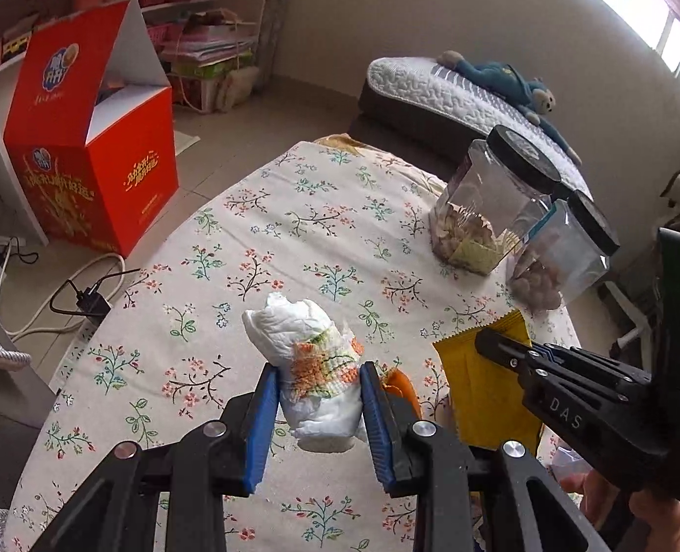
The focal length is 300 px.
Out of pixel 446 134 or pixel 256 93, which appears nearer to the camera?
pixel 446 134

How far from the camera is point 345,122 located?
108.4 centimetres

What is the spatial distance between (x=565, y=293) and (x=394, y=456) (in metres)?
0.387

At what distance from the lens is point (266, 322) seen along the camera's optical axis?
0.364 feet

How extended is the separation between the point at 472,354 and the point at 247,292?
19.1cm

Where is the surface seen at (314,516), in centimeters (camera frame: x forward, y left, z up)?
(16.5, 1.5, -17.1)

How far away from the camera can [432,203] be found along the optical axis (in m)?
0.403

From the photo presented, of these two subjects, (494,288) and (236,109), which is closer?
(494,288)

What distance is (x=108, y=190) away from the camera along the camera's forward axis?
393mm

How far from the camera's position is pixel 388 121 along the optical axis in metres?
0.579

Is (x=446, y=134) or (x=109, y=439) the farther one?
(x=446, y=134)

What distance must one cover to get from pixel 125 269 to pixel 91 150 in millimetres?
270

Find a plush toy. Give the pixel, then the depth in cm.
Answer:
[496, 78], 62.1 cm

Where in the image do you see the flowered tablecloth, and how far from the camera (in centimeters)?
[276, 229], 31.3 centimeters

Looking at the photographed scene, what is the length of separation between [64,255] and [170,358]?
562 millimetres

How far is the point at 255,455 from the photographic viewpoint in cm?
6.7

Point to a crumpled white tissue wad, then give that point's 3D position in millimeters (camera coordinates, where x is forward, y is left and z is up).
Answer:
(305, 337), at (108, 12, -22)

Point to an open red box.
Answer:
[95, 170]

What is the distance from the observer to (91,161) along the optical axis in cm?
32.2

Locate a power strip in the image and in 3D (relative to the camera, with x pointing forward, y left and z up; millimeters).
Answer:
[77, 346], at (384, 473, -119)

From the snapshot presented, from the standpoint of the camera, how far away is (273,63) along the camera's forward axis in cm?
102.3

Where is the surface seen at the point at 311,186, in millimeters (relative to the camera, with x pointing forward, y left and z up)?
(369, 35, 113)
